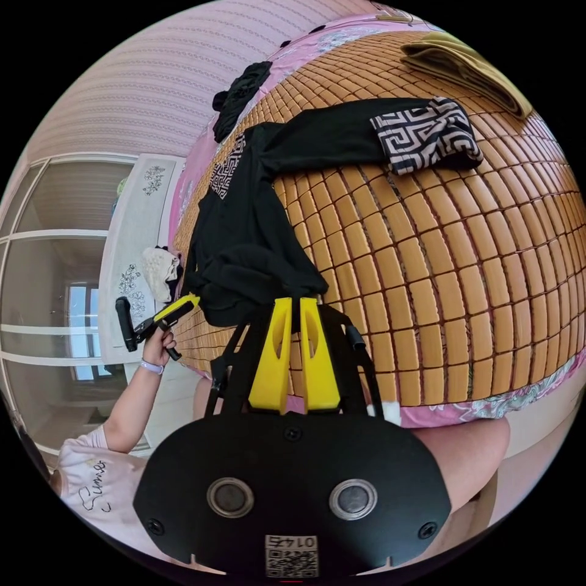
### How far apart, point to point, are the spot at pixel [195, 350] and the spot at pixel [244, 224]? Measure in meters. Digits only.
0.470

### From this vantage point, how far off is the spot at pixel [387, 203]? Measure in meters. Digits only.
0.132

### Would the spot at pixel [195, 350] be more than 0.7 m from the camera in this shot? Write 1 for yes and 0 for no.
0

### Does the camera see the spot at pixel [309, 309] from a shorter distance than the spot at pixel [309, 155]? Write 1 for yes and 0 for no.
1

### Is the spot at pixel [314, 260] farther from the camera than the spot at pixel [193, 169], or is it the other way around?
spot at pixel [193, 169]

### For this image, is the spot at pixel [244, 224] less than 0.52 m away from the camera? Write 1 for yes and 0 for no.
1

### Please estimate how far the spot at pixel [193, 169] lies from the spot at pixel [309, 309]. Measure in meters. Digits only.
1.220

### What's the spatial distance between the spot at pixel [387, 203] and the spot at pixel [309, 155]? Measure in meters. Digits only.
0.133

